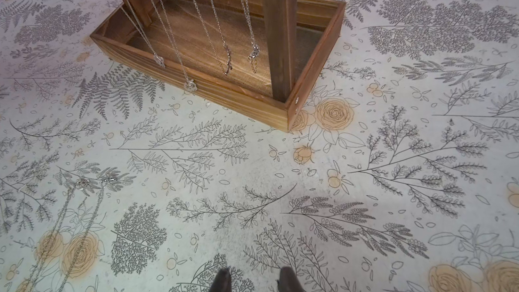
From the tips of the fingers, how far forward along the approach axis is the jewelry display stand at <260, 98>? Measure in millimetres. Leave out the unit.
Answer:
148
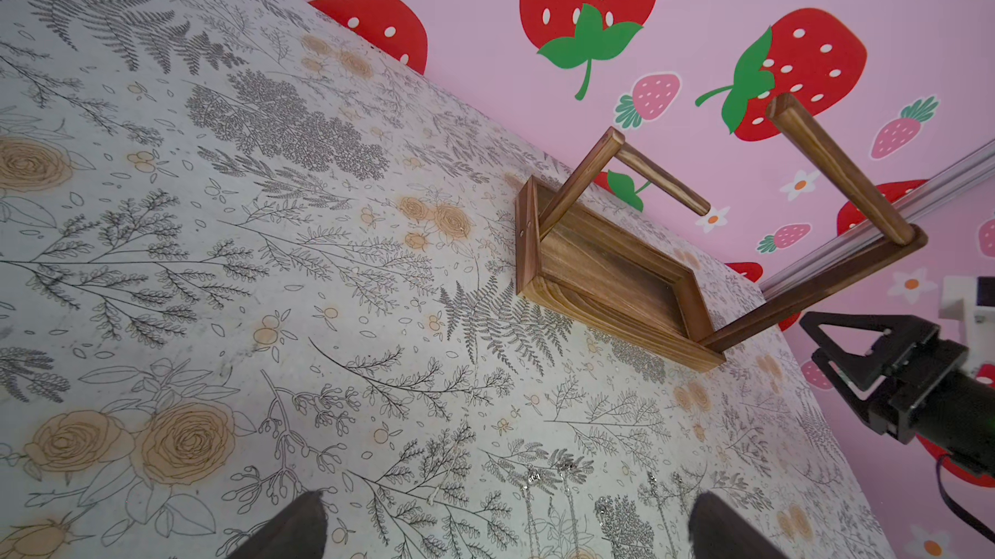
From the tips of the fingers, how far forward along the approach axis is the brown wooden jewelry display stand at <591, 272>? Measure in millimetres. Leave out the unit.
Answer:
351
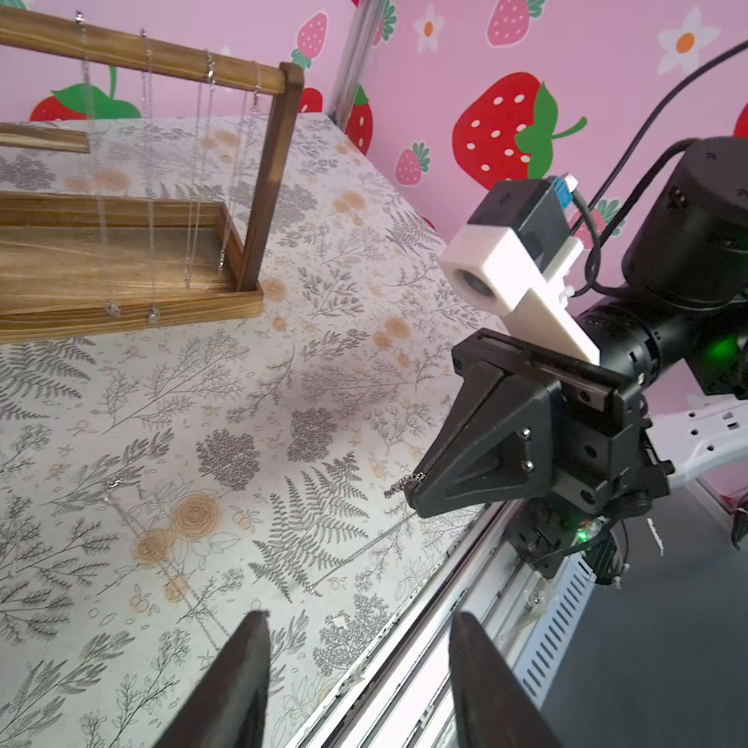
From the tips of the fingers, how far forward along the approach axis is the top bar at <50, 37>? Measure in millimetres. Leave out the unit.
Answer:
241
